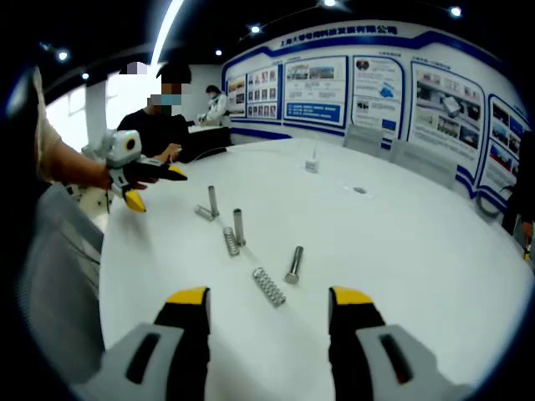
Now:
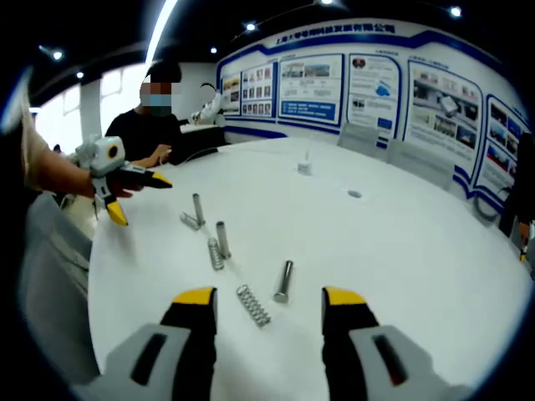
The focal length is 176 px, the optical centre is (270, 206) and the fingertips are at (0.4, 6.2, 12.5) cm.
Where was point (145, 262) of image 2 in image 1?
[158, 250]
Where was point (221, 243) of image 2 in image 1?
[237, 231]
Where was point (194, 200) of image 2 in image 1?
[209, 192]
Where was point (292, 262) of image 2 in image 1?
[302, 248]
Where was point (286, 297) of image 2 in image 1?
[296, 278]
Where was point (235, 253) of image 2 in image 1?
[249, 241]
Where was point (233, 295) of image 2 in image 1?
[249, 278]
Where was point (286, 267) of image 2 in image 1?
[296, 252]
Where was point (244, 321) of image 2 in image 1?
[260, 302]
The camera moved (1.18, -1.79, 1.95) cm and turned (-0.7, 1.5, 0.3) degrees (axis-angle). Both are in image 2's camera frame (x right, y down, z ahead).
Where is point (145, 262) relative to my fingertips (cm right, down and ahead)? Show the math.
In image 1: (158, 250)
Lens distortion: too large to triangulate
Estimated depth ≈ 20.8 cm
Right of the camera ≈ -19.1 cm
Down from the camera ≈ 8.6 cm
Offset = (right, down, depth) - fingertips = (-19.1, 8.6, 20.8) - (0.4, 6.2, 12.5) = (-19.5, 2.4, 8.3) cm
Between the fingers? no
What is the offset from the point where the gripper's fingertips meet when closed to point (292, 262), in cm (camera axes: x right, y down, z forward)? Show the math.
In image 1: (302, 248)
Lens distortion: small
Corrected for the turn = (302, 248) rotated by (0.7, -1.5, -0.3) degrees = (297, 245)
Shift in y = 245 - 262 = -17 px
Pixels from centre = 245 - 206 = 39 px
Depth = (focal length × move down - pixels from centre × move ahead) / shift = (176 × (-1.79) - 39 × 1.95) / (-17) = (-315.04 - 76.05) / (-17) = -391.09 / (-17) = 23.0 cm
Right of the camera ≈ 3.0 cm
Down from the camera ≈ 7.6 cm
Offset = (right, down, depth) - fingertips = (3.0, 7.6, 23.0) - (0.4, 6.2, 12.5) = (2.6, 1.4, 10.5) cm
Between the fingers? no
